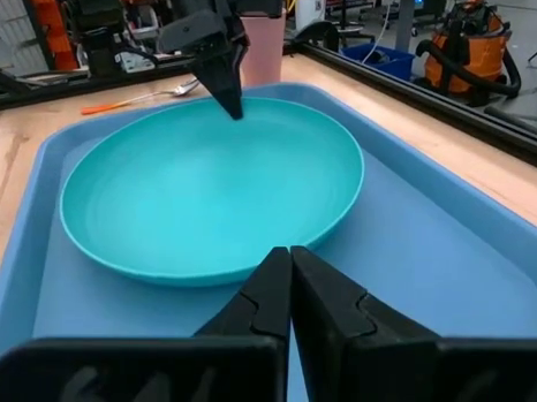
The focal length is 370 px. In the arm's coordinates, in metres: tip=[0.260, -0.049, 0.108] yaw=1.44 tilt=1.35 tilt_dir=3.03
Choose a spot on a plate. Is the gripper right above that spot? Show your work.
Plate: at (204, 188)
Spot straight below the gripper: below the image
Offset right in the image ≈ -0.066 m
Offset up in the image ≈ 0.224 m
Image right, in the arm's axes = (cos(yaw), sin(yaw)) = (cos(1.44), sin(1.44)) = (0.130, 0.991)
Image up, in the arm's axes = (-sin(yaw), cos(yaw)) = (-0.991, 0.130)
Move = offset right · image right + offset up · image up = -0.066 · (0.130, 0.991) + 0.224 · (-0.991, 0.130) = (-0.231, -0.036) m
Target = tip + move = (0.260, -0.049) + (-0.231, -0.036) = (0.029, -0.085) m
Length of the move = √((-0.231)² + (-0.036)²) = 0.234 m
Lined up (within 0.02 m)? 0.234 ≥ 0.02, so no
